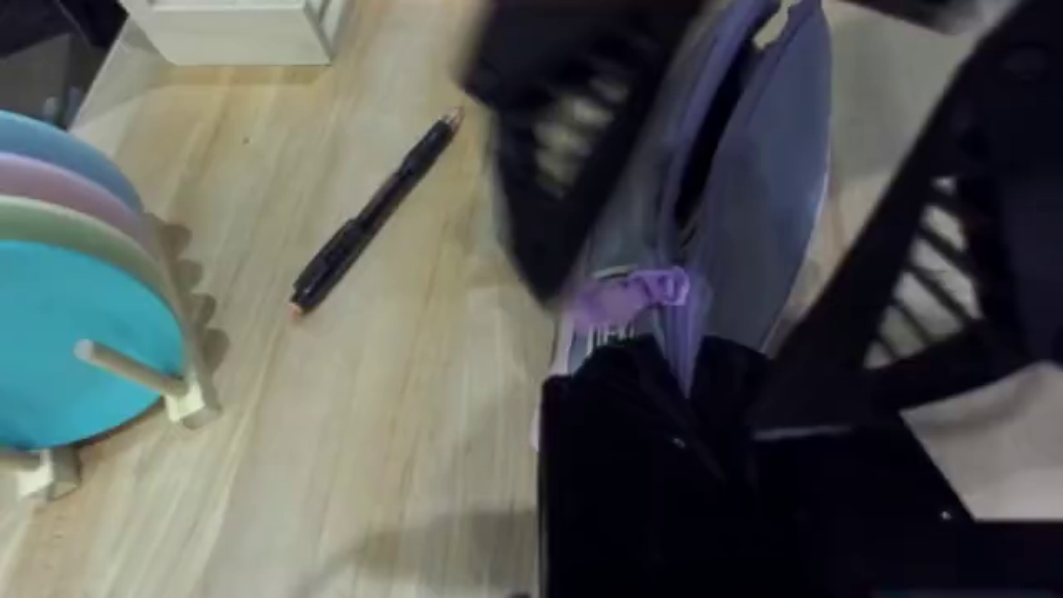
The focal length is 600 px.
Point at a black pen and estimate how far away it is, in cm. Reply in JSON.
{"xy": [326, 268], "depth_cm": 30.5}
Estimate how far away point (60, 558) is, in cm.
26.2
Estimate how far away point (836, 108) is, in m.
0.33
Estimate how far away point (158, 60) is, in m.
0.40
